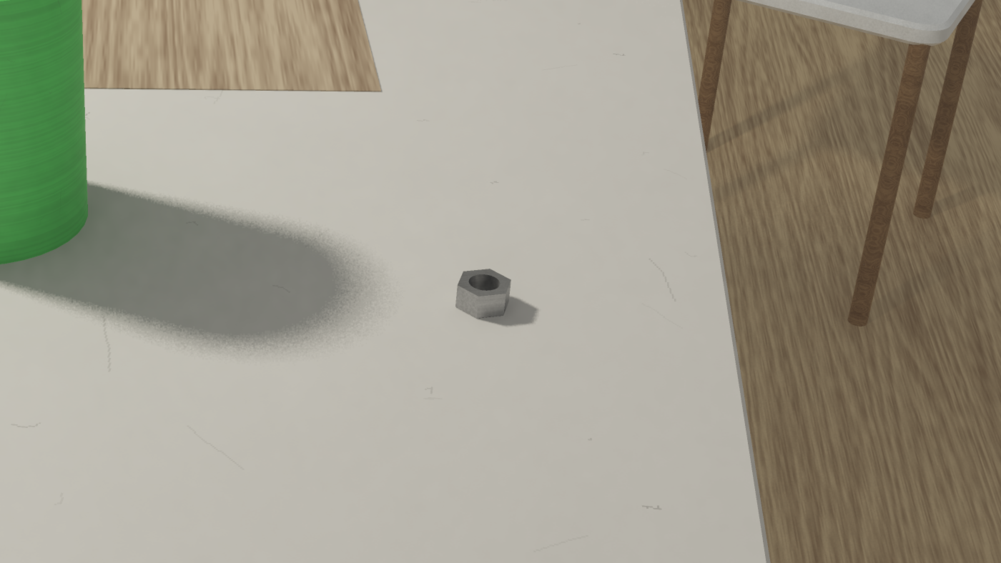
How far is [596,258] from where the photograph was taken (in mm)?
751

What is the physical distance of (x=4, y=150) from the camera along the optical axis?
68.1 centimetres

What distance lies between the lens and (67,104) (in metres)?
0.696

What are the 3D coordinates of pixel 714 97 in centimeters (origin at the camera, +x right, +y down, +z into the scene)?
(34.8, -29.9, 294.8)

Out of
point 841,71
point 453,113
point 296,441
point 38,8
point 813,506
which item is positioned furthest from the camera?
point 841,71

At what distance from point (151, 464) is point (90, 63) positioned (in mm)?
320

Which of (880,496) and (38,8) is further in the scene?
(880,496)

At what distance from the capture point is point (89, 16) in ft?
3.000

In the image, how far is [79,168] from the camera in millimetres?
718

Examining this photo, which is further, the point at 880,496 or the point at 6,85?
the point at 880,496

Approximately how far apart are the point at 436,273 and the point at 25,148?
166mm

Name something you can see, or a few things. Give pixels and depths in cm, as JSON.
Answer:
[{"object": "nut", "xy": [482, 293], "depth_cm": 69.8}]

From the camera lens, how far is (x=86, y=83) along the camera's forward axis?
84.8 cm

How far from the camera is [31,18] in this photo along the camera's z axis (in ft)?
2.172

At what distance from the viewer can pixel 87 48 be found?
88.1 centimetres

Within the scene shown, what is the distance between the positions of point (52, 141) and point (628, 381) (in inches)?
9.37

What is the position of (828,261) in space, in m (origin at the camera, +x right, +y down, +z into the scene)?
(0.492, -0.030, 2.723)

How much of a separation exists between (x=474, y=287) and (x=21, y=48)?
0.193 metres
